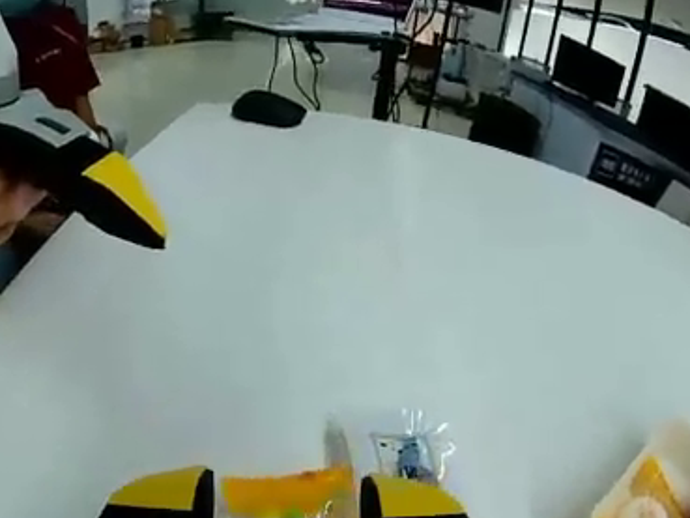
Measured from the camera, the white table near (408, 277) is 0.3 meters away.
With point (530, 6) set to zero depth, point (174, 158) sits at -3.9 meters.
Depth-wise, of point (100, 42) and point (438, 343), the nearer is point (438, 343).
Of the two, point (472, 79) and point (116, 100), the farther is point (472, 79).
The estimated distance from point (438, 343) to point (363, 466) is 0.1 meters.
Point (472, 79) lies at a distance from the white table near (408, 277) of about 4.2 meters.
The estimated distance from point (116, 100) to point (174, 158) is 3.4 meters.
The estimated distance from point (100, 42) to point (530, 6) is 6.0 meters.
